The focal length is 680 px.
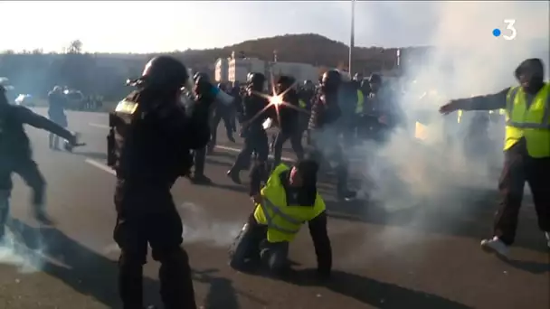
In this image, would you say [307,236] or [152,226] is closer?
[152,226]

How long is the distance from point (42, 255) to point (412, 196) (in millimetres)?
4907

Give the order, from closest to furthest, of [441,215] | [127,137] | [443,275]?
[127,137] < [443,275] < [441,215]

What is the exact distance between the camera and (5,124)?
5527mm

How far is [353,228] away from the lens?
6.86m

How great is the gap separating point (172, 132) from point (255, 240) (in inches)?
77.4

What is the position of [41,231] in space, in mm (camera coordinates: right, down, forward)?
(-2236, 740, 6523)

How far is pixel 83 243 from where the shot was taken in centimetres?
609

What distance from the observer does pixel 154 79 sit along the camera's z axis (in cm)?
363

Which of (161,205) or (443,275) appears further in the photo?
(443,275)

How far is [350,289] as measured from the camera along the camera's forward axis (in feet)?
16.0

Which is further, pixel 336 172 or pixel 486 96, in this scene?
pixel 336 172

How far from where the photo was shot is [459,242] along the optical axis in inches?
247

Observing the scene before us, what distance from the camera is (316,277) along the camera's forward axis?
5129mm

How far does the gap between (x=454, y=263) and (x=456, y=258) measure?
0.47 ft

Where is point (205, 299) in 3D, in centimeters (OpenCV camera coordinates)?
(-47, 99, 464)

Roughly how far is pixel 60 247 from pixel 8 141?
1038 millimetres

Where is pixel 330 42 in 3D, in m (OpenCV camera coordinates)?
(0.85, -1.70, 10.38)

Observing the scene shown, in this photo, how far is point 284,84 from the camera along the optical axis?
888 cm

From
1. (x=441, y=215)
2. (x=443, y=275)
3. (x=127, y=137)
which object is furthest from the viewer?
(x=441, y=215)

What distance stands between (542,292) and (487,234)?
1792 millimetres

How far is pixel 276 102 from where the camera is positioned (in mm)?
9047

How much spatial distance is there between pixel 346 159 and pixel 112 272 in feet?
13.1
